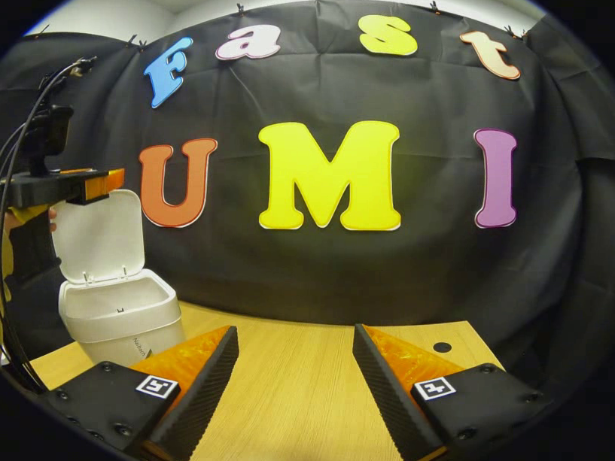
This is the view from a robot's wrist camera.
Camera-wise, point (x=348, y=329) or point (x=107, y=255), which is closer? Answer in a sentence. Measured from the camera, the closer of point (x=348, y=329) and point (x=107, y=255) is point (x=107, y=255).
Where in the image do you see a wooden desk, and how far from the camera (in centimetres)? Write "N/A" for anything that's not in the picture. (x=297, y=405), 35.4 cm
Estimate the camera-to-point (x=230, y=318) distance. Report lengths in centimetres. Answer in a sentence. Relative to the camera, point (x=230, y=318) sits at a depth of 69.4 cm.
